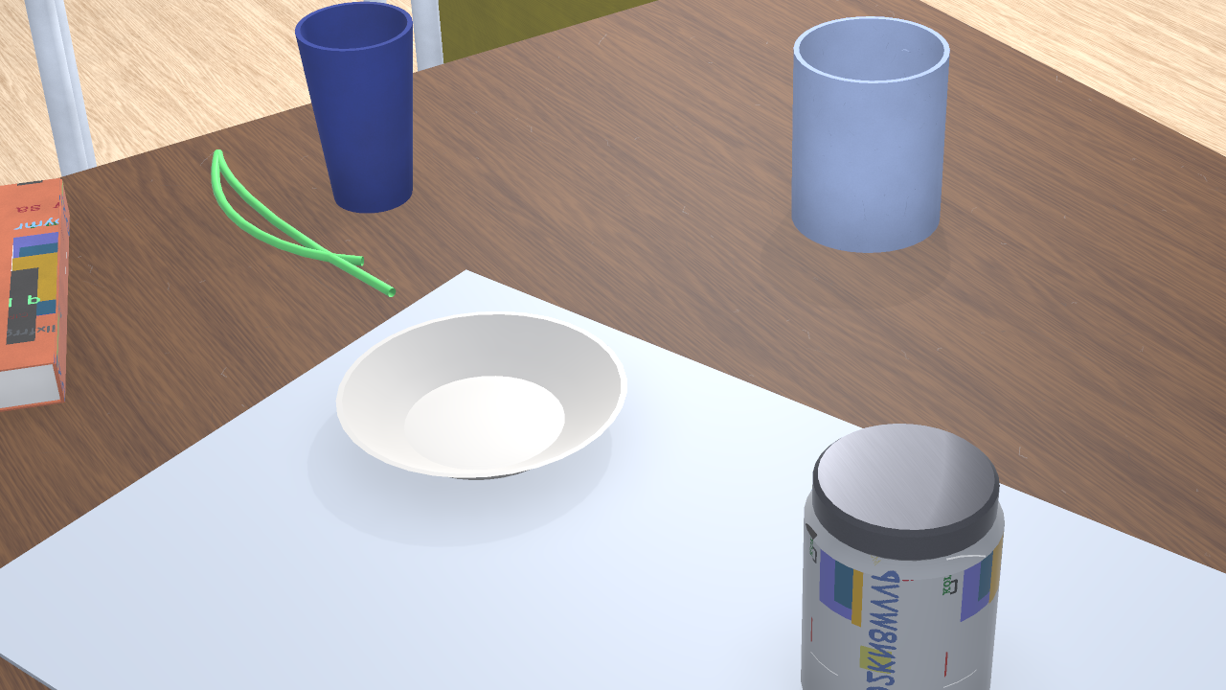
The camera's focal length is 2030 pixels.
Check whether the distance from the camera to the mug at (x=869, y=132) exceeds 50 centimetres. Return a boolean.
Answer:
true
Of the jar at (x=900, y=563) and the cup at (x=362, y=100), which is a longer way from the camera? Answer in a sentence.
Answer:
The more distant is the cup.
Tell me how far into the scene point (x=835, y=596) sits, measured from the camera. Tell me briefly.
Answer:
Depth: 78.7 centimetres.
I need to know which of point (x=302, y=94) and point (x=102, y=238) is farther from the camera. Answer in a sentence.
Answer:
Point (x=302, y=94) is deeper.
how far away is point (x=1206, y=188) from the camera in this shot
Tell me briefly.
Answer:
Roughly 119.7 centimetres from the viewpoint.
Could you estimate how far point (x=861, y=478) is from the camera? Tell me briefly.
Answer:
Around 78.6 centimetres.
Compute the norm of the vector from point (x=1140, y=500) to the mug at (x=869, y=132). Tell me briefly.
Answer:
About 26.7 centimetres.
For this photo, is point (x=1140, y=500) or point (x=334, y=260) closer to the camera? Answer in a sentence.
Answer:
Point (x=1140, y=500) is nearer.
